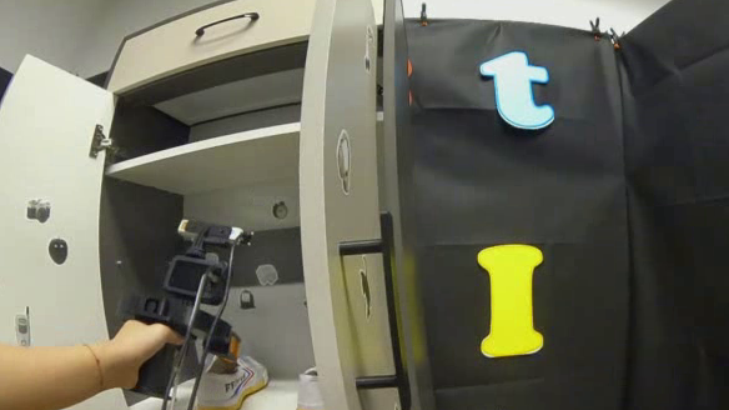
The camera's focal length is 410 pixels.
In terms of depth, which comes first from the camera: the spot at x=612, y=221 or the spot at x=722, y=279? Reply in plain English.
It looks like the spot at x=722, y=279 is nearer.
From the spot at x=169, y=193, how far is the spot at x=310, y=298, in cm? Reply in plain English.
About 74.0 cm, straight-line.
Quick one: the spot at x=310, y=298 nearer the lens than the spot at x=631, y=245? (Y/N)
Y
Quick sanity check: the spot at x=440, y=361 more than 50 cm out from the camera? (Y/N)
Y
Estimate the true distance between the spot at x=612, y=221 and the spot at x=440, y=361. I need it in cm. Reply in plain English.
About 64.8 cm, straight-line.
How far from the camera would you say the spot at x=496, y=293 is, in cm? Reply in plain English.
It's about 95.0 cm away.
How distant is the spot at x=496, y=293 from the spot at x=722, y=279, in cm? Reply in plain English.
56.4 cm or so.
